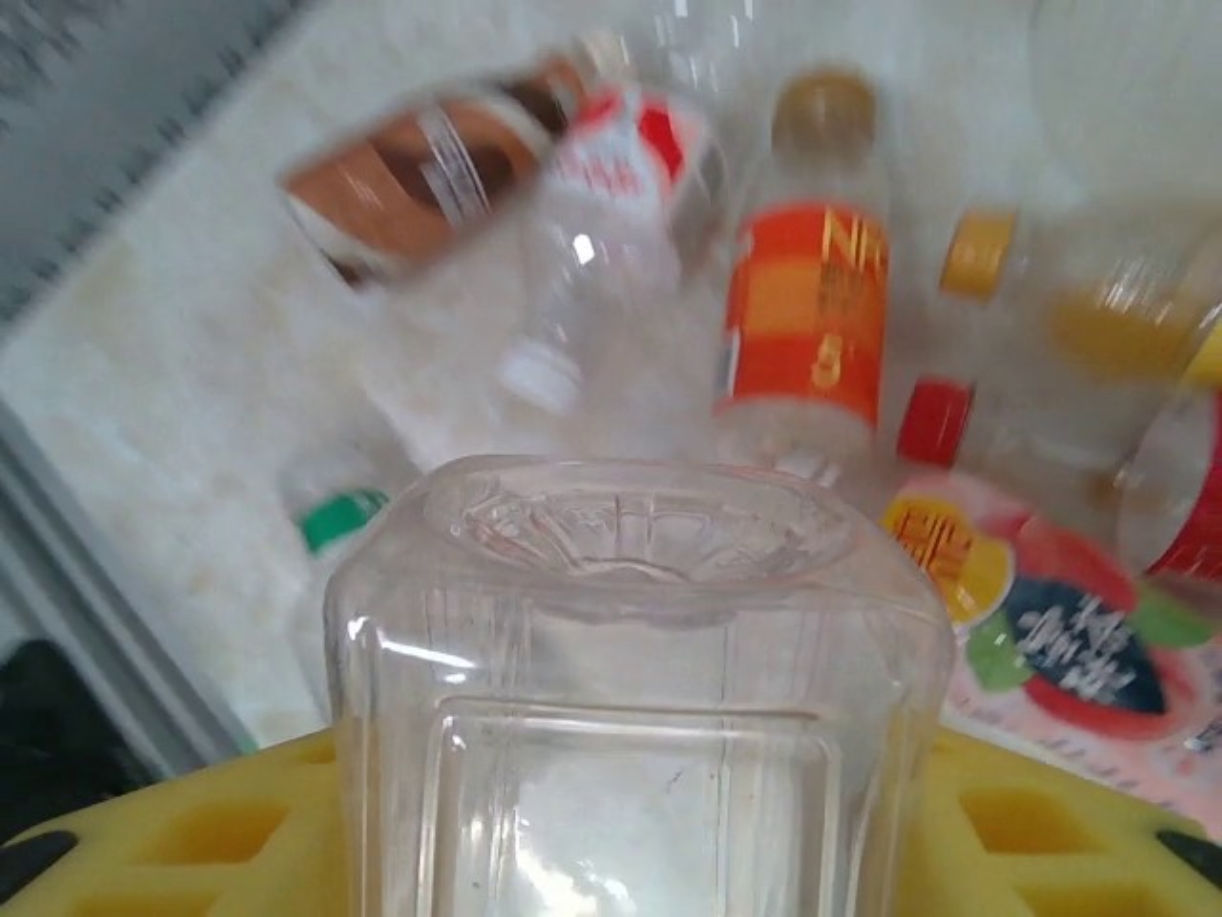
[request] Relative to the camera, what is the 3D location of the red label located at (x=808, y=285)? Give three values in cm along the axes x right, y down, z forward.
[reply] (6.7, -6.1, 25.5)
